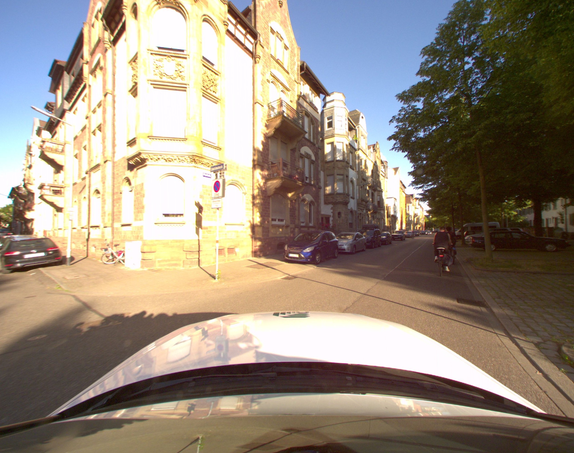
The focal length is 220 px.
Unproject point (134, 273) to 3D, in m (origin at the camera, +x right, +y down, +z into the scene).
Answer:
(-5.56, 1.69, 8.08)

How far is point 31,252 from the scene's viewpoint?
927cm

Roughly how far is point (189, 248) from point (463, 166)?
613 inches

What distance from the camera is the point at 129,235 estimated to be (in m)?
10.3

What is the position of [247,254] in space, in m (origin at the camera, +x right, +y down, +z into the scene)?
(-2.13, 1.50, 11.99)

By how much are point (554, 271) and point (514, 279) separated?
2290 millimetres

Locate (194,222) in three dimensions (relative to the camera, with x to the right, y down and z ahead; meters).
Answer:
(-3.97, -0.16, 9.50)

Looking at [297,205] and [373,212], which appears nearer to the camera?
[297,205]

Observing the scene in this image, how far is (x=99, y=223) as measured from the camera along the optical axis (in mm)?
12748

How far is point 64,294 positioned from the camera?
5845mm

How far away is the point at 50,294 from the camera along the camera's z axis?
19.2ft

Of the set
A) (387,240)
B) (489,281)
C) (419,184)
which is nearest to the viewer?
(489,281)

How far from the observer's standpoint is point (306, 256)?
10.2m

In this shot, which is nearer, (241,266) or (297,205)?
(241,266)

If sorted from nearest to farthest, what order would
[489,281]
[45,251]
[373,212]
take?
[489,281] → [45,251] → [373,212]

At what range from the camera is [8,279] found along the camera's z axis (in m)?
7.90

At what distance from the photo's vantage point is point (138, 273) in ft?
26.8

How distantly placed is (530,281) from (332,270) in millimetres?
6130

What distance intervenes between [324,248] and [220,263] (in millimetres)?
5239

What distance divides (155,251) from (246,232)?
14.3 ft

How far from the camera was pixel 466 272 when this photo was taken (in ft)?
28.0

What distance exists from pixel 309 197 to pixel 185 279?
12510 mm

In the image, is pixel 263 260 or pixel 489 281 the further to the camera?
pixel 263 260
